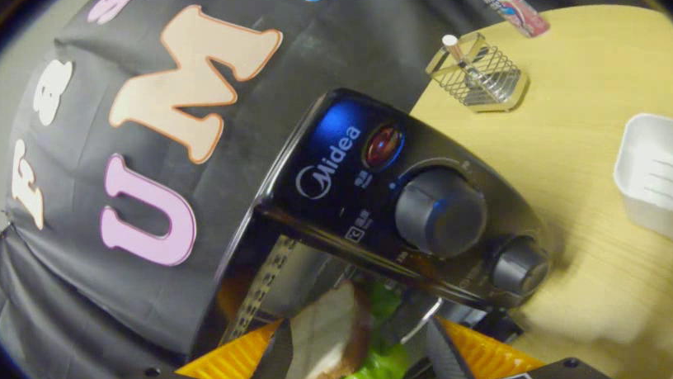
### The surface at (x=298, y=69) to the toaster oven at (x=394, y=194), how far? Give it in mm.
Roughly 612 millimetres.

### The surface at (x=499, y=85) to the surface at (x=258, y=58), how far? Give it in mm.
Roughly 537 millimetres.

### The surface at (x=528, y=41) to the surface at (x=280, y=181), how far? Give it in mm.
Roughly 509 millimetres.

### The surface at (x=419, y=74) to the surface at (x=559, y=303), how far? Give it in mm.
Roughly 677 millimetres.

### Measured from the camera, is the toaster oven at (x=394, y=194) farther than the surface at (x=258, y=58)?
No.

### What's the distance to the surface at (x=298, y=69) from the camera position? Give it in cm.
The depth is 59.9 centimetres.

